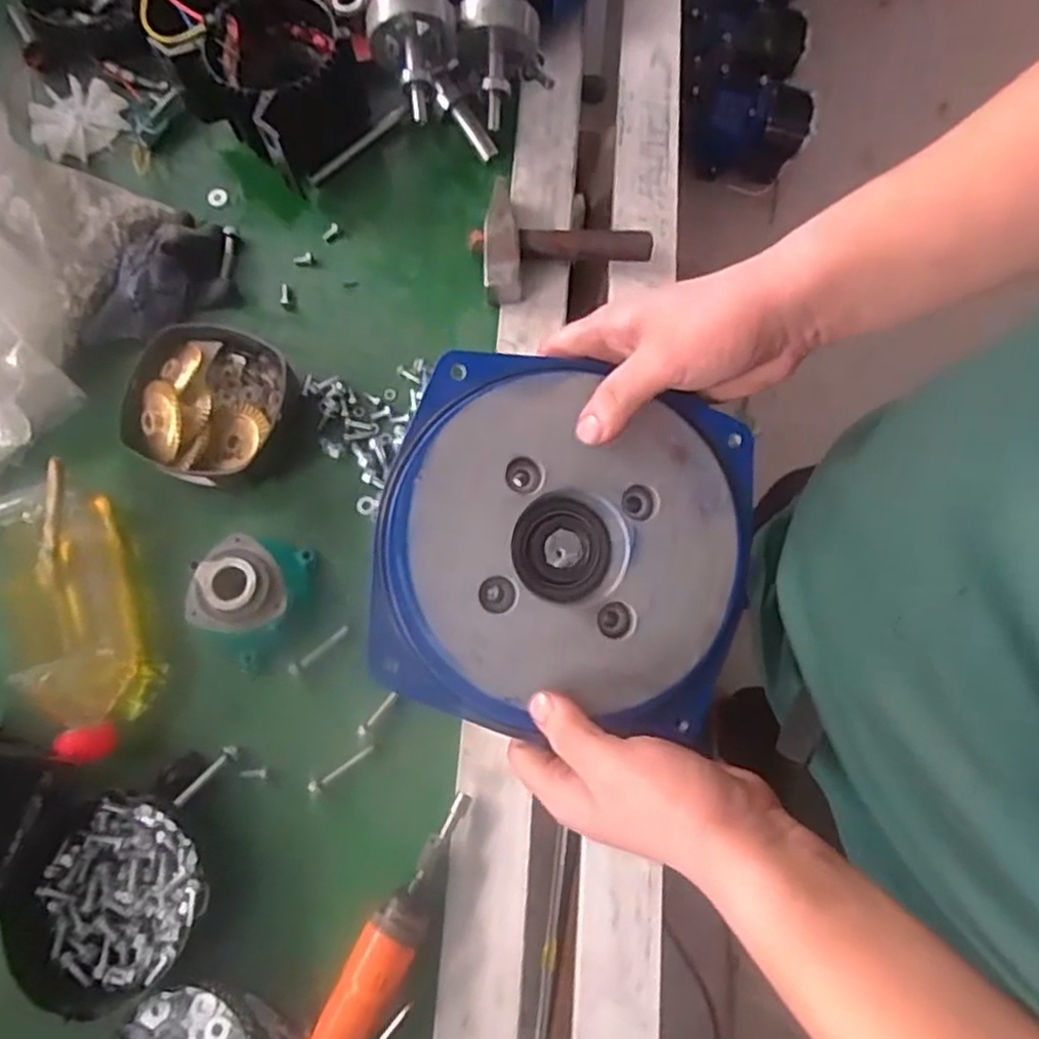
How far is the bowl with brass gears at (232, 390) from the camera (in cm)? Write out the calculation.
Opposite edges: (122, 405), (298, 405)
Real size ≈ 15.3 cm
Size in pixels = 298 - 122 = 176 px
Focal length ≈ 730 px
Distance = focal length × real size / size in pixels = 730 × 15.3 / 176 = 63.5 cm
